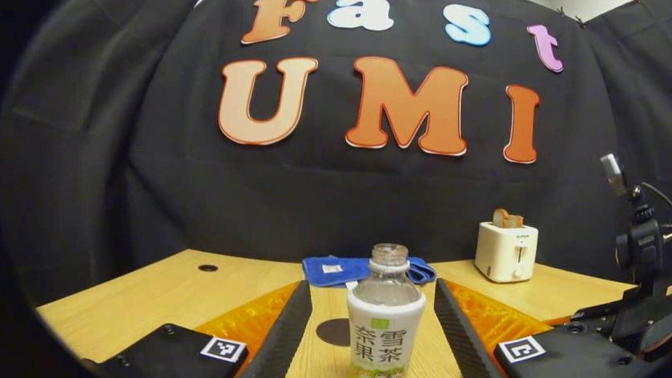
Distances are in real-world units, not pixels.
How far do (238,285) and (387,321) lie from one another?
44.6cm

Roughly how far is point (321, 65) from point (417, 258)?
733 millimetres

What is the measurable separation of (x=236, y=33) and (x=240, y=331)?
106.1cm

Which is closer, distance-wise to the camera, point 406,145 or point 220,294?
point 220,294

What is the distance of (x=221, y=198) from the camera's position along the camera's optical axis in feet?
2.309

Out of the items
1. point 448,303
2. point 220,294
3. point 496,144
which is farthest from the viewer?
point 496,144

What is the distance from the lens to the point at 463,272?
625 mm

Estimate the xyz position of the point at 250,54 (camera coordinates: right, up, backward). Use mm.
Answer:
(-320, 522, -748)

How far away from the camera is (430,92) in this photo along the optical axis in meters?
0.680

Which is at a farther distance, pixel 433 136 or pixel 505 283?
pixel 433 136

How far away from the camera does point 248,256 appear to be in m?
0.726

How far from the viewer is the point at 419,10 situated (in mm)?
732

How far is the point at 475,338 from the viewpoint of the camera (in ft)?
0.242

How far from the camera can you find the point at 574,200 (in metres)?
0.558

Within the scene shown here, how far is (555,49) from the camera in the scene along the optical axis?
60.9cm

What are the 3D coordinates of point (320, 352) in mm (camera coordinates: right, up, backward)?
(-31, -251, -278)

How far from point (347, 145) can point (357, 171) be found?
85 mm
